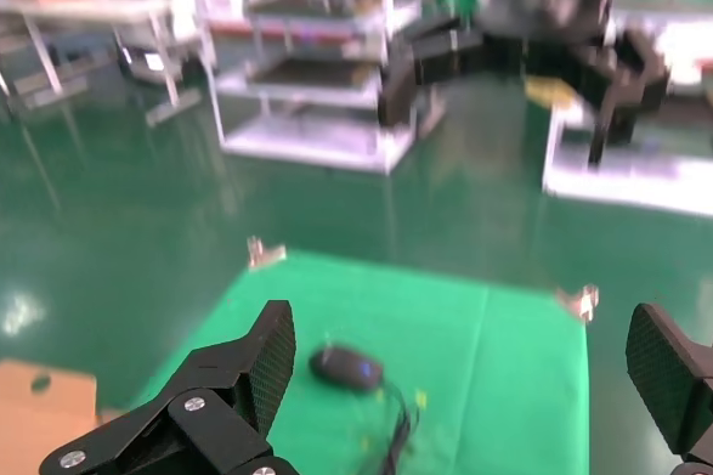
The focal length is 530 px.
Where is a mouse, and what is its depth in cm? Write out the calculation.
Position in the image: (346, 369)
Endpoints: (311, 356), (382, 380)
Span in the image = √((382 − 311)² + (380 − 356)²) = 75 px
True span ≈ 9.9 cm
Depth = focal length × true span ÷ span in the image = 530 × 9.9 ÷ 75 = 70.0 cm
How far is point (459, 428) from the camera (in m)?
0.648
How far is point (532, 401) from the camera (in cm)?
68.3
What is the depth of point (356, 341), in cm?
75.6
